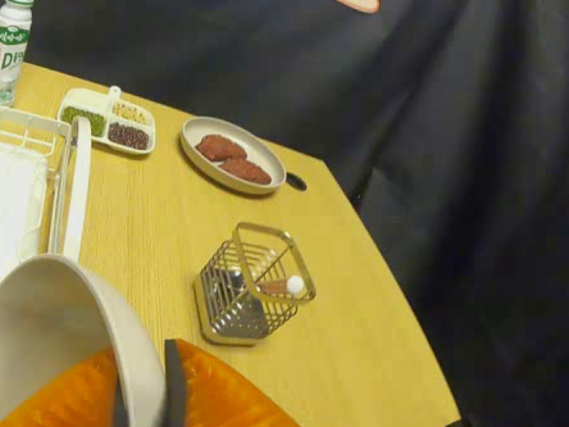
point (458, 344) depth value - 0.980 m
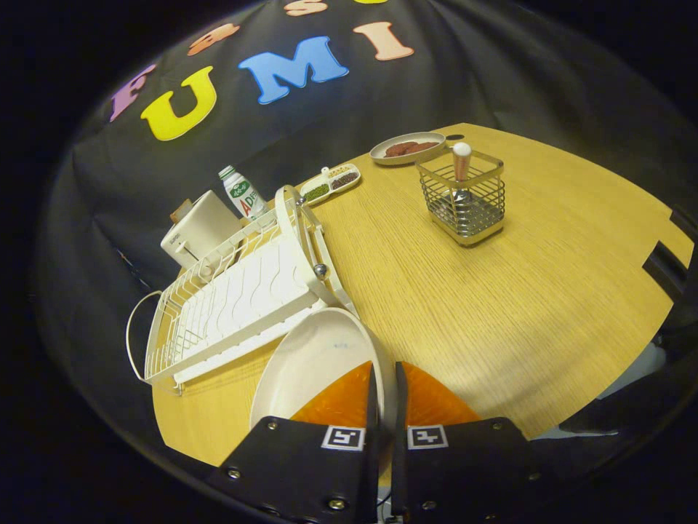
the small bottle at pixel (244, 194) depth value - 0.442 m
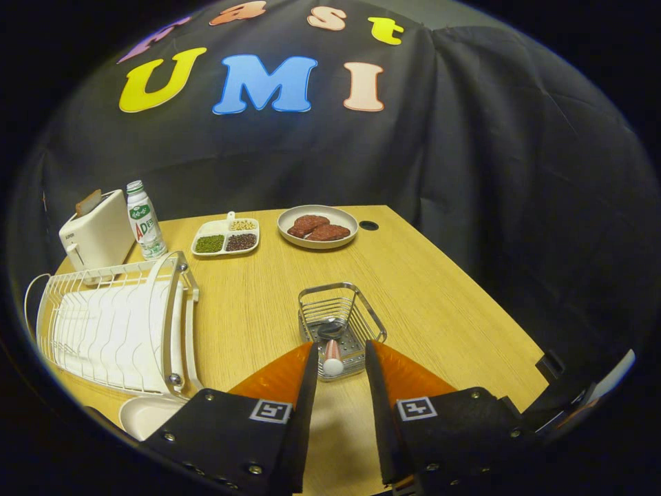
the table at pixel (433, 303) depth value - 0.344 m
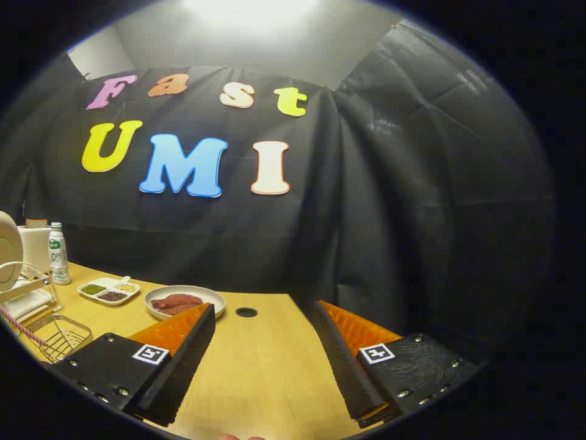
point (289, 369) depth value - 0.225 m
